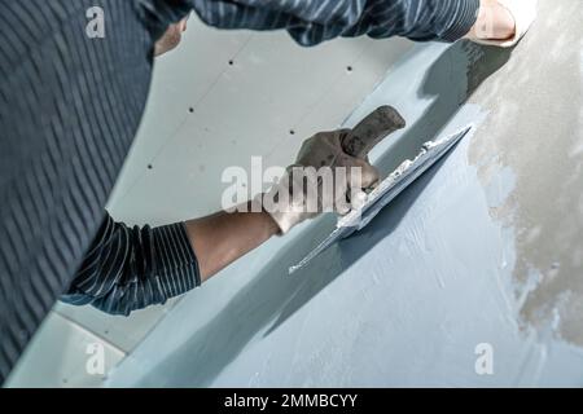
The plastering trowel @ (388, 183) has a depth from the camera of 95.7 cm.
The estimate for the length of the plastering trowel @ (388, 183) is 25.0 cm.
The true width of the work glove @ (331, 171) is 10.2 cm.
